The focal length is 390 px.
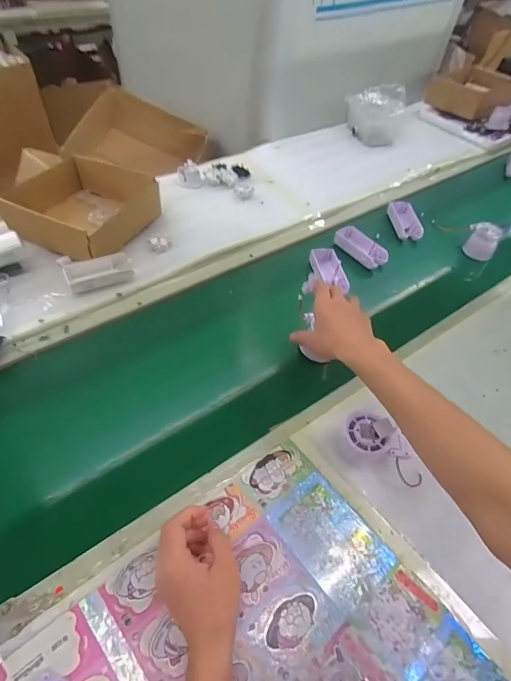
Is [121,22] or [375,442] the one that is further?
[121,22]

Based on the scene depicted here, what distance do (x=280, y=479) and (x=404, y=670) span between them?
220 millimetres

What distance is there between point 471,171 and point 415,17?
0.41 m

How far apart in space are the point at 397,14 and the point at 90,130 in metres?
0.83

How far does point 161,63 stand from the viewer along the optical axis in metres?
1.30

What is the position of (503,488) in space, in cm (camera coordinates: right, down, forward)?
(20.1, 12.1, 31.2)

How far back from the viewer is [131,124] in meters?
1.11

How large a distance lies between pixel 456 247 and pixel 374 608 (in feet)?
2.35

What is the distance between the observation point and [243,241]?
791 mm

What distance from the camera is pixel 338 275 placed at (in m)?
0.72

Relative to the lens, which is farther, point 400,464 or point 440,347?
point 440,347

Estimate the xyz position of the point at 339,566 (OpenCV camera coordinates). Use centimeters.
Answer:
(9.4, 25.3, 42.0)

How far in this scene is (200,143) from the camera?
45.68 inches

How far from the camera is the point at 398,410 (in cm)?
41.0

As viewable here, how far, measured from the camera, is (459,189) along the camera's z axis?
1.10 m

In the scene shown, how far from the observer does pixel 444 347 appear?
24.70 inches

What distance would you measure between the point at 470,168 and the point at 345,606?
109.5cm

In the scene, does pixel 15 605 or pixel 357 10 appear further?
pixel 357 10

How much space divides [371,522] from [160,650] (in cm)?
26.2

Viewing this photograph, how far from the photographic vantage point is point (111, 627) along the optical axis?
361 millimetres

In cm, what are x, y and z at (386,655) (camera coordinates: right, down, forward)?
(13.2, 31.7, 37.3)

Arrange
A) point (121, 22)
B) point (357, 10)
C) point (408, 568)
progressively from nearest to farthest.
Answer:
1. point (408, 568)
2. point (357, 10)
3. point (121, 22)

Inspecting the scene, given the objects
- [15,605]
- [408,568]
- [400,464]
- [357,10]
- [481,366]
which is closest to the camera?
[15,605]
